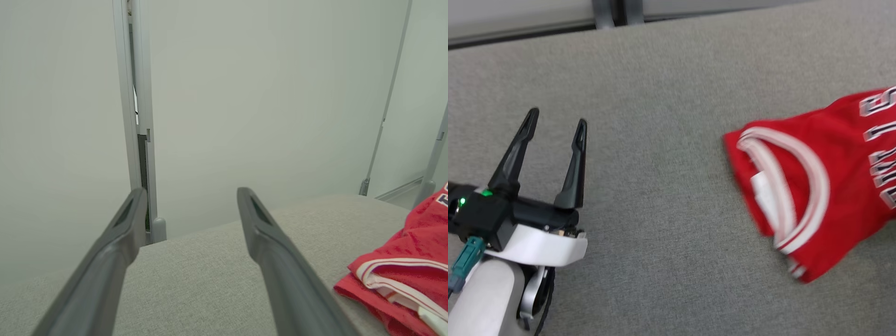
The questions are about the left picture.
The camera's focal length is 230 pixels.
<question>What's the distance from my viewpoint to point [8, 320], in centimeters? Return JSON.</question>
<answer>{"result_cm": 19.9}</answer>
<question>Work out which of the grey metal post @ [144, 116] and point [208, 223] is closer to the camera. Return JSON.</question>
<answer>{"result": "grey metal post @ [144, 116]"}</answer>
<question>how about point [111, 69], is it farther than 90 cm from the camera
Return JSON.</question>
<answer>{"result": false}</answer>
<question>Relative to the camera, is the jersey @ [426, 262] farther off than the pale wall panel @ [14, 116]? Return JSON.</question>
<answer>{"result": false}</answer>
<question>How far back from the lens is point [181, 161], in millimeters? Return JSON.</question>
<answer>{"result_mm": 646}</answer>
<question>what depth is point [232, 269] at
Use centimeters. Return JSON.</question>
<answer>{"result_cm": 29.5}</answer>
